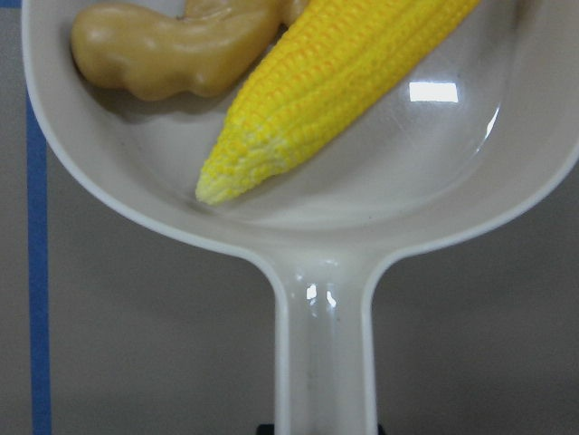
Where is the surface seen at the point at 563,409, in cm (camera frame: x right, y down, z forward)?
(15.5, 10.7, 23.6)

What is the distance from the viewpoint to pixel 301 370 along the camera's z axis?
0.142 metres

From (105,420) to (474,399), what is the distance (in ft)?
0.664

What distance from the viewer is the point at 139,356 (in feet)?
0.739

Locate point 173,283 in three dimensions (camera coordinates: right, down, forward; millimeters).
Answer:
(-62, 34, 224)

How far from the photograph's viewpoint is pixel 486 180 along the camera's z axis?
0.594 ft

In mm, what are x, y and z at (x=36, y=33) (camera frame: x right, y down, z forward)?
(-97, -71, 160)

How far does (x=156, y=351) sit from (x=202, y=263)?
0.053 meters

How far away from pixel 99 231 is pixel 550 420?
0.271 metres

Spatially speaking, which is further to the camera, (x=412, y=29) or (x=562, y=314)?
(x=562, y=314)

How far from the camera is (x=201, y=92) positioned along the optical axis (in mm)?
186

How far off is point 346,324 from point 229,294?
9.7cm

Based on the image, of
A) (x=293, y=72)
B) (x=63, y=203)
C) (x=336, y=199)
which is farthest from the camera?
(x=63, y=203)

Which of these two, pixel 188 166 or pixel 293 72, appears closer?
pixel 293 72

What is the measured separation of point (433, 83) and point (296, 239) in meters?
0.101

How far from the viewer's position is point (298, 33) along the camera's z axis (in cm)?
17.5

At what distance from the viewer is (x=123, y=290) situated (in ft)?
0.732

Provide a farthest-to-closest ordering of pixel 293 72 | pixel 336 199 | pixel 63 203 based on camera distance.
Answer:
pixel 63 203 > pixel 336 199 > pixel 293 72

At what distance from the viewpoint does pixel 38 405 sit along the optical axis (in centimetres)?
22.4

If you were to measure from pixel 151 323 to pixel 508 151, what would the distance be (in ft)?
0.635

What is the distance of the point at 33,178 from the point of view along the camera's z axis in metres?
0.219

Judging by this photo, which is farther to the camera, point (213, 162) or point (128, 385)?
point (128, 385)

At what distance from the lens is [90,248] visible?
0.727ft
